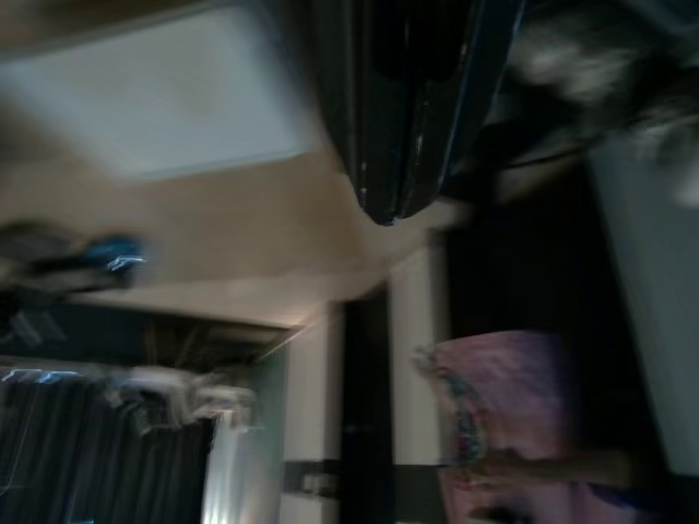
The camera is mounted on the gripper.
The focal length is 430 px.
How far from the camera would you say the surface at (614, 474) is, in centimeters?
84.0
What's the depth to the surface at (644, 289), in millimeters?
899
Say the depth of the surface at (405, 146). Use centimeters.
7.8
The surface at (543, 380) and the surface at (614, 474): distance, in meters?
0.212
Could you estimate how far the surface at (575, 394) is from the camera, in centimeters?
93.8
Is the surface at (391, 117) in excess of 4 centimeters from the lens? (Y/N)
Y.
